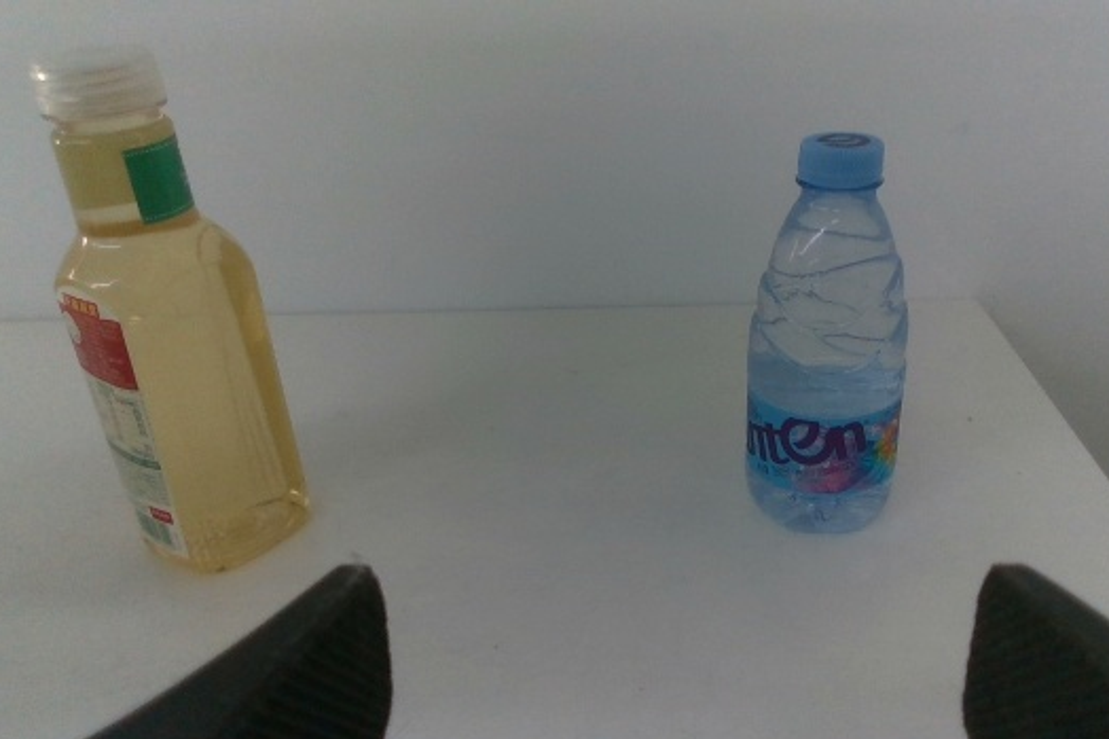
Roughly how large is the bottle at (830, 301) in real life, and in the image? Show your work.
Physical size ≈ 16.4 cm
Edges: (815, 532), (841, 135)
Size in the image = √((841 - 815)² + (532 - 135)²) = 398 px
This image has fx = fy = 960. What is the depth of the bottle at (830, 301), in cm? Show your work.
Distance from the camera = focal length · physical size / size in the image = 960 · 16.4 / 398 = 39.6 cm
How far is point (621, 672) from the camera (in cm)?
34.4
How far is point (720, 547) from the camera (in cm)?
40.7
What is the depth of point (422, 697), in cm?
33.5
